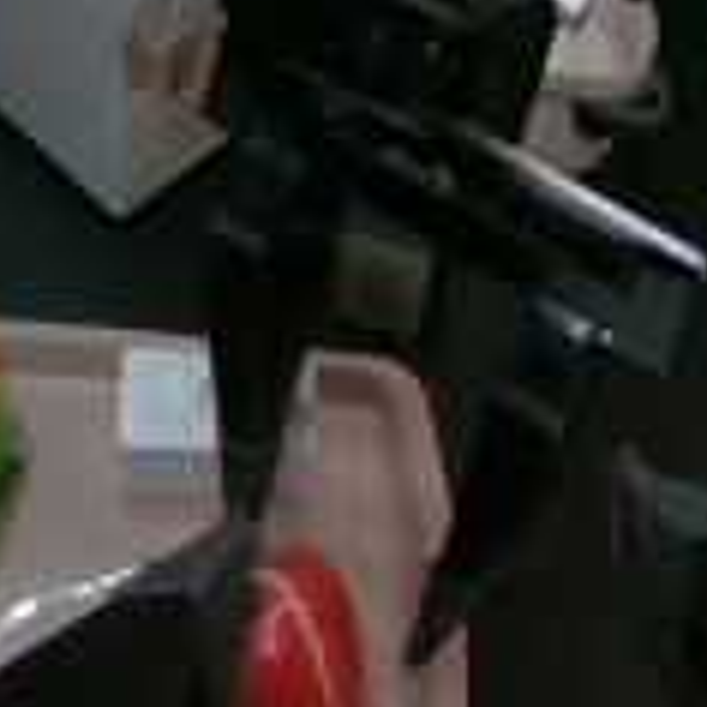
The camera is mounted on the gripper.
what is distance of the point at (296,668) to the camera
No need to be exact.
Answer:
28 cm
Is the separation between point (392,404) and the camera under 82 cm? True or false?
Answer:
true
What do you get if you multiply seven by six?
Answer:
Seven times six is 42.
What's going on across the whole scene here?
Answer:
Black gripper fingers hang over a tray with a few objects on it, all on a dark surface. A pale box-like object with openings sits at the upper left, and a light-coloured rounded item is at the upper right. The picture is dim and rather blurry.
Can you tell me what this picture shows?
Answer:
It shows a dark robot gripper reaching over a pinkish tray that holds a shiny rounded object and a speckled block.
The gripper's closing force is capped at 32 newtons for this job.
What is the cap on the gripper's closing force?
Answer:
The cap is 32 newtons.
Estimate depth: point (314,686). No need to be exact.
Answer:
28 cm
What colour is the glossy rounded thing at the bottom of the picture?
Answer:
It is red.
